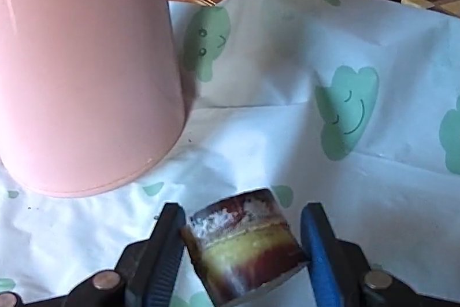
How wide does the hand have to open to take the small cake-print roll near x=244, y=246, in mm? ~31 mm
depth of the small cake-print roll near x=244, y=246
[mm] ~94 mm
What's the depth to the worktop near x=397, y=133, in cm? ~21.4 cm
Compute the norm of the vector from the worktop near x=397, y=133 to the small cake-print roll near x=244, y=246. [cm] ~15.9 cm
